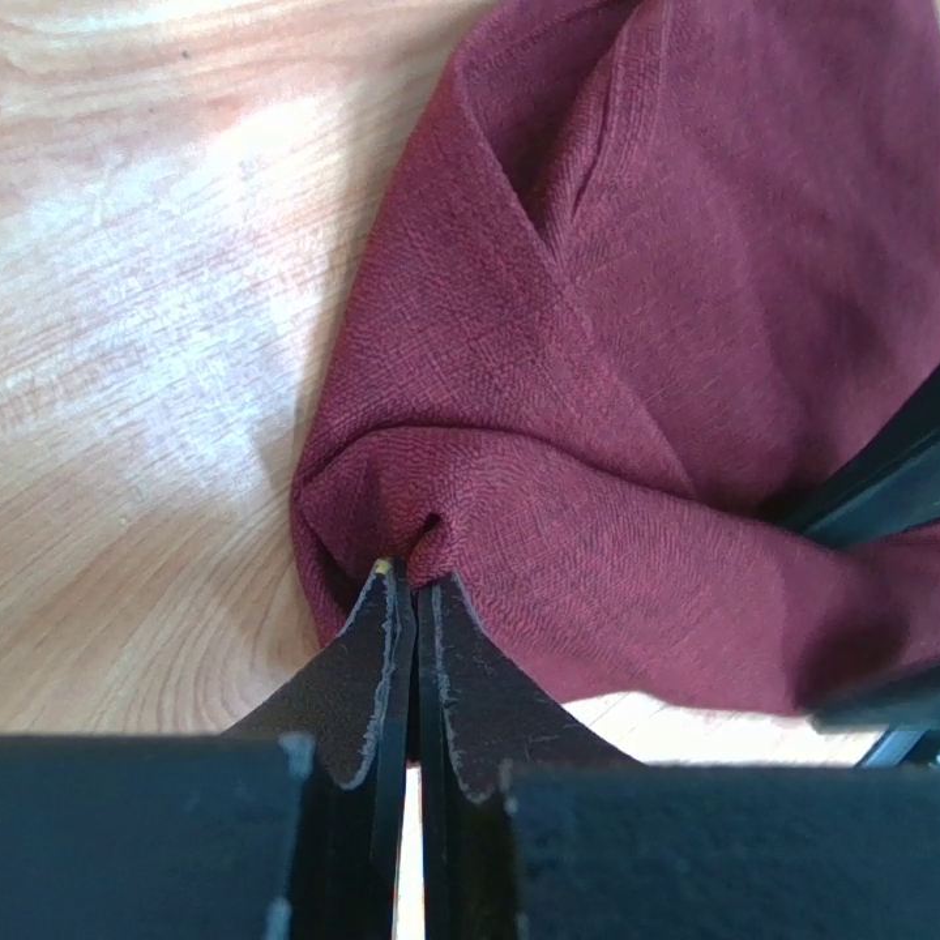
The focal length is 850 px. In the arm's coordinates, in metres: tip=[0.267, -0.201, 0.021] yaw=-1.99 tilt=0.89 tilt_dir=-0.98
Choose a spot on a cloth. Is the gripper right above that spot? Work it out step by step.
Cloth: at (654, 315)
Going straight down, the gripper lands at: (371, 566)
Offset right in the picture: about 0.076 m
Offset up in the picture: about 0.049 m
Picture right, in the arm's axes = (cos(yaw), sin(yaw)) = (cos(-1.99), sin(-1.99)) = (-0.407, -0.913)
Picture up, in the arm's axes = (-sin(yaw), cos(yaw)) = (0.913, -0.407)
Move = offset right * picture right + offset up * picture up = 0.076 * (-0.407, -0.913) + 0.049 * (0.913, -0.407) = (0.014, -0.089) m
Goal = tip + move = (0.267, -0.201) + (0.014, -0.089) = (0.281, -0.290) m
Length of the move = sqrt(0.014^2 + (-0.089)^2) = 0.090 m
Lined up (within 0.02 m)? 0.090 >= 0.02, so no
